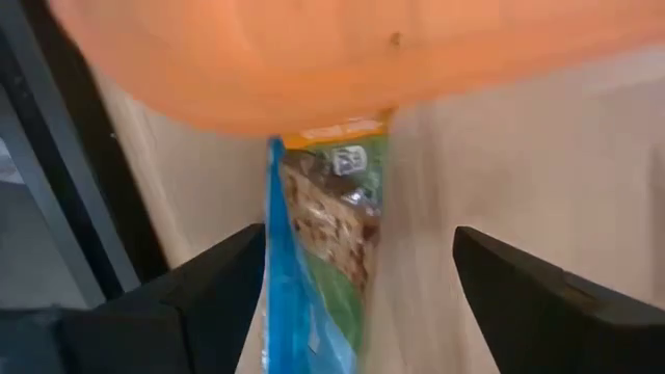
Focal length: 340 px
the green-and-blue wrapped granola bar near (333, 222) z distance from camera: 9.9 cm
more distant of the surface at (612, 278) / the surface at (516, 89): the surface at (612, 278)
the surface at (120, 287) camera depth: 11.2 cm
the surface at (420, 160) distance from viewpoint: 11.1 cm
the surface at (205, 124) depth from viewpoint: 10.2 cm
